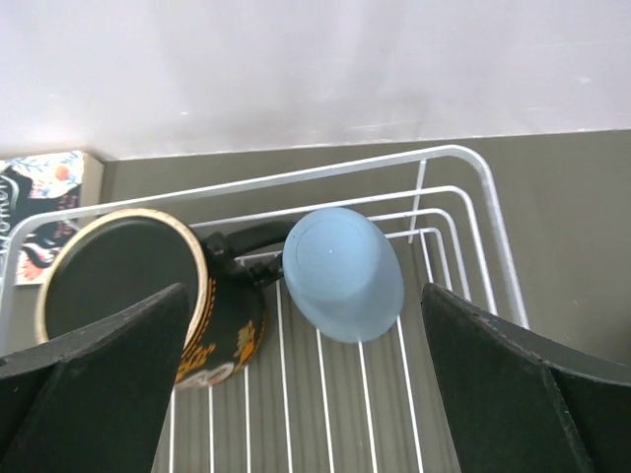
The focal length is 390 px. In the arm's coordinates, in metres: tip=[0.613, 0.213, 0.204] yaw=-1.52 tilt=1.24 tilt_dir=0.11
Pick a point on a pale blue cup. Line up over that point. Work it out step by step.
Pale blue cup: at (340, 275)
Where the gripper would land: (328, 321)
Gap right in the picture ≈ 0.010 m
Gap up in the picture ≈ 0.019 m
Picture right, in the arm's axes = (cos(yaw), sin(yaw)) = (cos(-1.52), sin(-1.52)) = (0.051, -0.999)
Picture up, in the arm's axes = (-sin(yaw), cos(yaw)) = (0.999, 0.051)
Move = gap right * picture right + gap up * picture up = 0.010 * (0.051, -0.999) + 0.019 * (0.999, 0.051) = (0.019, -0.009) m
New position = tip + move = (0.613, 0.213) + (0.019, -0.009) = (0.632, 0.204) m
Distance to move = sqrt(0.019^2 + (-0.009)^2) = 0.021 m
Lined up before moving (within 0.02 m)? 0.021 >= 0.02, so no
